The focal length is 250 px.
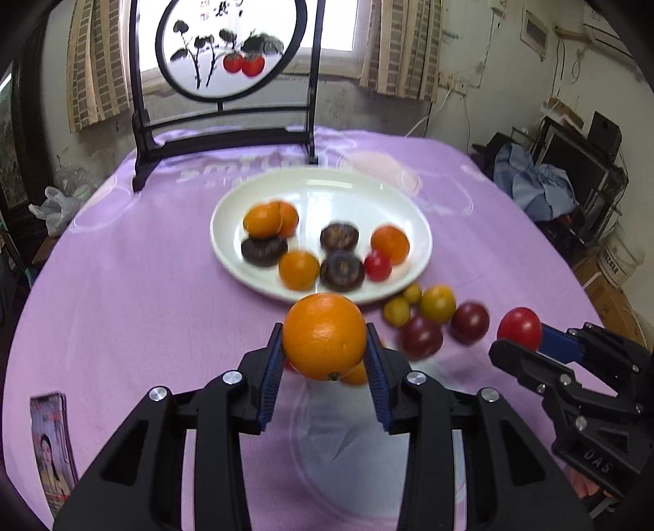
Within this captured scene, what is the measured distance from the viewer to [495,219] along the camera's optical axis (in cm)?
36.9

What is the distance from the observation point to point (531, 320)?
0.10 m

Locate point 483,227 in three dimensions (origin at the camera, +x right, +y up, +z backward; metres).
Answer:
(0.263, 0.067, -0.348)

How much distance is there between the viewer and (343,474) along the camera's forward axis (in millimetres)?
134

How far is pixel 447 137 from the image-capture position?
1063 millimetres

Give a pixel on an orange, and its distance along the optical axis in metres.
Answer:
[324, 336], 0.094 metres

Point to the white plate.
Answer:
(251, 270)

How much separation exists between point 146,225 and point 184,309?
0.17 meters

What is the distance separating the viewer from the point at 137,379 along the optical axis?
159mm

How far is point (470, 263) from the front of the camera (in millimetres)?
294

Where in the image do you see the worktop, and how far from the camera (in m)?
[123,286], 0.218 m

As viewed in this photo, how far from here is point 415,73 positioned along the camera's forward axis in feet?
2.31

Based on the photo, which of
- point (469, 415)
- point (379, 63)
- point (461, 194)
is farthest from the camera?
point (379, 63)

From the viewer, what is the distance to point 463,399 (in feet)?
0.23

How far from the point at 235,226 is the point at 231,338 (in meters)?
0.14

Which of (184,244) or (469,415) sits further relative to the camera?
(184,244)

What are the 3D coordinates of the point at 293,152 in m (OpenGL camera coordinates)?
(-0.059, 0.231, -0.462)

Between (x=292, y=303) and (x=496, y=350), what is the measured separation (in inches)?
6.93

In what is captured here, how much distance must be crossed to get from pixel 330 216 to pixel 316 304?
23.4 cm
